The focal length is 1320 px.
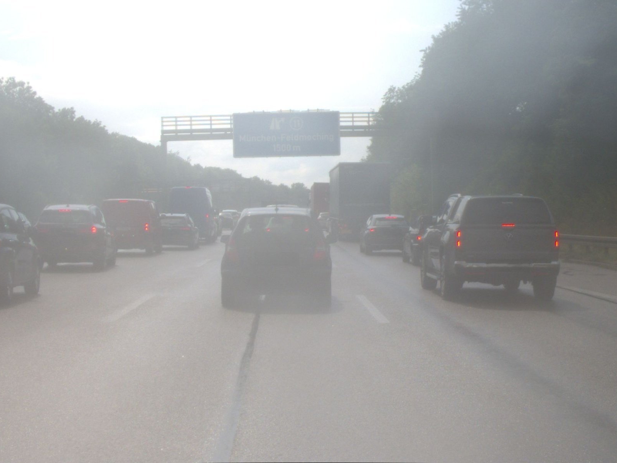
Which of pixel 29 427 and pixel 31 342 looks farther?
pixel 31 342

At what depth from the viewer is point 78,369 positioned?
1268 centimetres

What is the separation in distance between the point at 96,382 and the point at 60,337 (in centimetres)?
396

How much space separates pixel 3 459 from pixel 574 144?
2127 inches

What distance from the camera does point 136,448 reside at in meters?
8.47

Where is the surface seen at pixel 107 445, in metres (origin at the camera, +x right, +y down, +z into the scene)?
(-1.30, 1.37, 8.55)

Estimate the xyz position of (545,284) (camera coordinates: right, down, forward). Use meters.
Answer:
(3.84, 0.85, 21.37)

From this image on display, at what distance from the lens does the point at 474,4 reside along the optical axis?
7950 centimetres

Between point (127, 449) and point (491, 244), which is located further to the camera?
point (491, 244)

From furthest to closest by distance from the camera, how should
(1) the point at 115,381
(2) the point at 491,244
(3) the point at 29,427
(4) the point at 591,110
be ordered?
(4) the point at 591,110 → (2) the point at 491,244 → (1) the point at 115,381 → (3) the point at 29,427

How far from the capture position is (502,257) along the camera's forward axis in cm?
2134

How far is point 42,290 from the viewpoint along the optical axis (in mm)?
23454

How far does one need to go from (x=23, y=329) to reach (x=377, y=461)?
9500mm

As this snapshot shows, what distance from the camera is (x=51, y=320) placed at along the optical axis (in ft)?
59.7

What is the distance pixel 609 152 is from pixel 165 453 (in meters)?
52.5

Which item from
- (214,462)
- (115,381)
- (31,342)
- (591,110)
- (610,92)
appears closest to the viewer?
(214,462)

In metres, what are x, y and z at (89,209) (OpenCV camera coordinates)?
(-5.47, -0.54, 33.01)

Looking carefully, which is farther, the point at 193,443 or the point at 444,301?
the point at 444,301

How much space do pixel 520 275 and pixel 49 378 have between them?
11251 mm

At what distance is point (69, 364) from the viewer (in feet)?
42.9

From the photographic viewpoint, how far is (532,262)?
21368 mm

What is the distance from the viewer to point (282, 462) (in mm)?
8131

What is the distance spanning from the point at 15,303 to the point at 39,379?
9303mm
